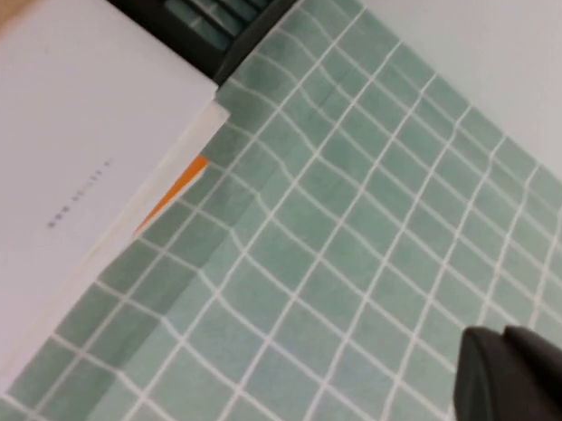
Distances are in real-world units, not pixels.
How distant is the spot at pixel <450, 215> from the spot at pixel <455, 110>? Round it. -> 12 centimetres
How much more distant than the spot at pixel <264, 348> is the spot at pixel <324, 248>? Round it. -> 5 centimetres
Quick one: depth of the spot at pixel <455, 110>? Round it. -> 55 centimetres
